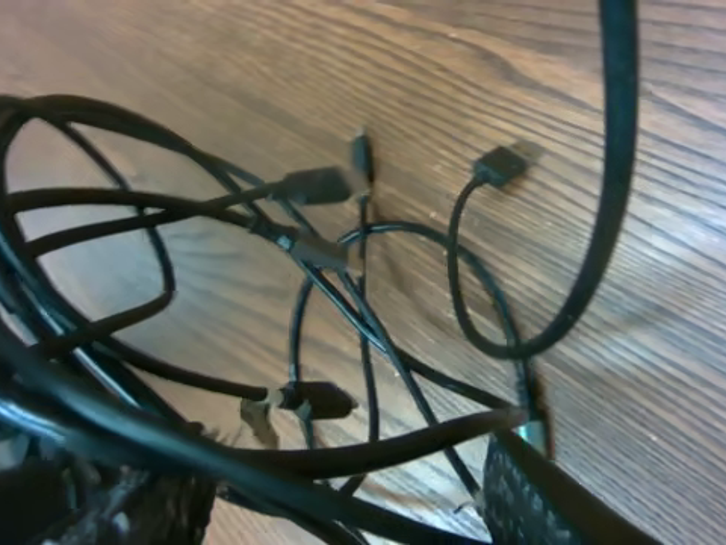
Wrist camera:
**How far would I have to move to get from the spot at (x=262, y=279) to the spot at (x=492, y=341) in a straight line (metres)? Roughly is fine.**
0.15 m

**How far would I have to move to get from the spot at (x=148, y=24) to the spot at (x=649, y=103) in a straight line (metres)? Roughly is fine.**
0.36 m

**How far would I have to move to get from the spot at (x=6, y=460) to the spot at (x=403, y=158) in a straight line (metres)? Roughly is fine.**
0.39 m

**does the camera sit more than 0.58 m from the spot at (x=262, y=279)**
no

